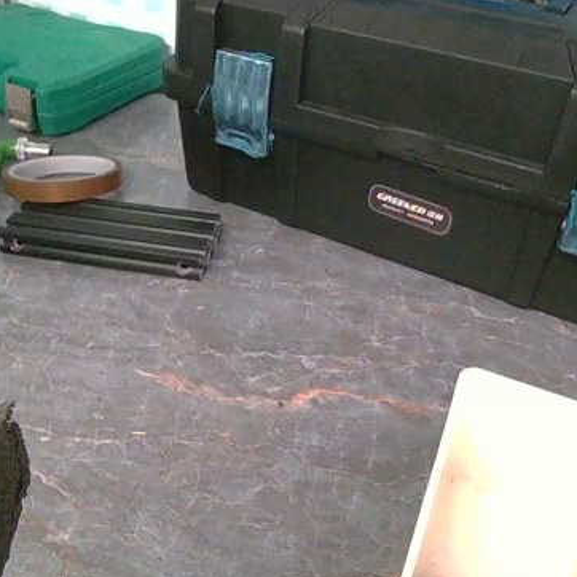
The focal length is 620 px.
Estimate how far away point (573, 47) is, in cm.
34.5
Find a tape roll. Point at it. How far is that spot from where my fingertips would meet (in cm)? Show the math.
Where the fingertips would meet: at (301, 438), depth ≈ 9.6 cm
Tape roll: at (53, 188), depth ≈ 46.1 cm
Ahead = object depth - fingertip depth = 46.1 - 9.6 = 36.5 cm
Right of the fingertips ≈ -18.1 cm
Down from the fingertips ≈ -6.0 cm
Total distance = √(ahead² + right² + down²) = √(36.5² + (-18.1)² + (-6.0)²) = 41.2 cm
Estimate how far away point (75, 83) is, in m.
0.594
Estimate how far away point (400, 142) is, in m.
0.397
